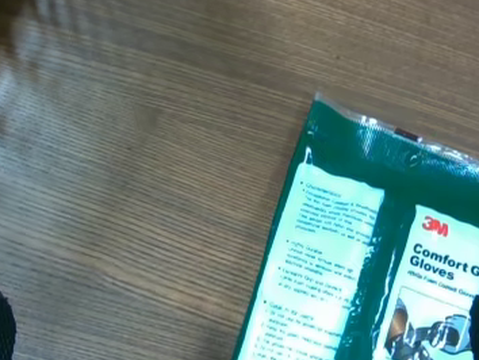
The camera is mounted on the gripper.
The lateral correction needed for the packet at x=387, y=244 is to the right.
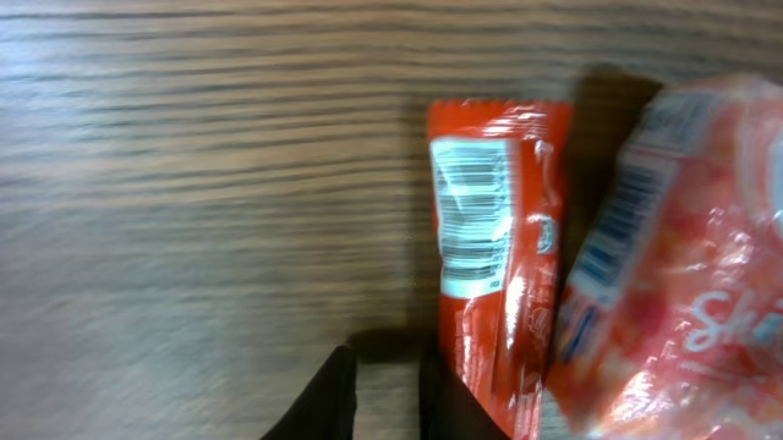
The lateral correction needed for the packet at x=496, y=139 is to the right.
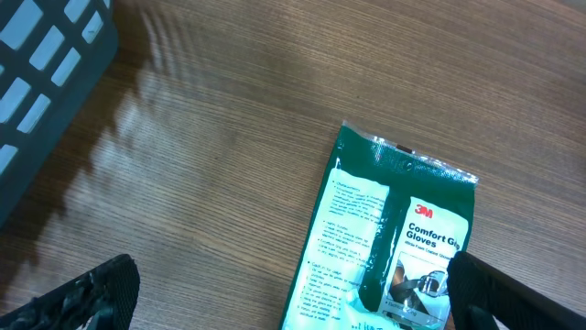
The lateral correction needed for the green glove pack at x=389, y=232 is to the right.
